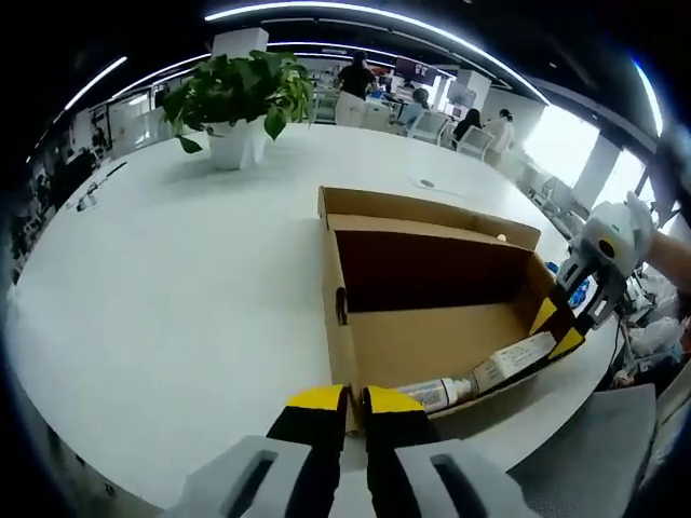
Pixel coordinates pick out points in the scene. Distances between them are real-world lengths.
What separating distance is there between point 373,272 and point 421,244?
0.056 meters

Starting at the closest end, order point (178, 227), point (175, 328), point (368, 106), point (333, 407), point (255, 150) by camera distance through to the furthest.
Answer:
point (333, 407) < point (175, 328) < point (178, 227) < point (255, 150) < point (368, 106)

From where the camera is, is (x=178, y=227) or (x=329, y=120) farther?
(x=329, y=120)

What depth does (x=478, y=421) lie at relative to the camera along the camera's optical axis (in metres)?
0.181

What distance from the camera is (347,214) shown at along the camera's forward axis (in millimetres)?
331

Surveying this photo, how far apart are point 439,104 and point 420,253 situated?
3751mm

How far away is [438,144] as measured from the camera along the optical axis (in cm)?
232.6

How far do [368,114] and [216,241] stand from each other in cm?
288.9

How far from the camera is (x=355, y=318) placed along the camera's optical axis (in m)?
0.237

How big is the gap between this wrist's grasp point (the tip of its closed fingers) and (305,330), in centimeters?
10.9

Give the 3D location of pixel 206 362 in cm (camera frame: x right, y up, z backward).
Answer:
(-14.4, -7.8, -17.6)

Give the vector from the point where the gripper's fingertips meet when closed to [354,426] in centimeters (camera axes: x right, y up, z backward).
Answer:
(0.2, -2.5, 2.4)

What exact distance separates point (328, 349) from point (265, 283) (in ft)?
0.365

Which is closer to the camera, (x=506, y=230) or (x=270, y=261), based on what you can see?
(x=270, y=261)

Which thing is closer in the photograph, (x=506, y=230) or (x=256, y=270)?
(x=256, y=270)

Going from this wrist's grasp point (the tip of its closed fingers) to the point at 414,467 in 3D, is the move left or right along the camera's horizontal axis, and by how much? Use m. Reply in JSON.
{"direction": "right", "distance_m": 0.019}

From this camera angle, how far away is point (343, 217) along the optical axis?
31.5 cm

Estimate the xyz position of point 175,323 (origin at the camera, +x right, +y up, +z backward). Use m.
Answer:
(-0.200, -0.046, -0.191)

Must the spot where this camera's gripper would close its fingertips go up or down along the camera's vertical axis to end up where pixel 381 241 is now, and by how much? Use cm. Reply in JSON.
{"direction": "up", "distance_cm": 8.6}

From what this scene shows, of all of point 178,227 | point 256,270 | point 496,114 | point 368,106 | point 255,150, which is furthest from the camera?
point 496,114

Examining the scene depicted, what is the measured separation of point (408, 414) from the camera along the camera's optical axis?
78 millimetres

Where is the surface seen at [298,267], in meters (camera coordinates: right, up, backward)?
(-0.071, 0.018, -0.275)

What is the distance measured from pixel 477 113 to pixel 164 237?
338.5 cm

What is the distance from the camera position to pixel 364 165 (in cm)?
53.7

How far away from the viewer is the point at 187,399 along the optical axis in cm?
14.6

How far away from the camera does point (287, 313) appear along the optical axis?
23.1cm

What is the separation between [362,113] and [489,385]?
2.925 meters
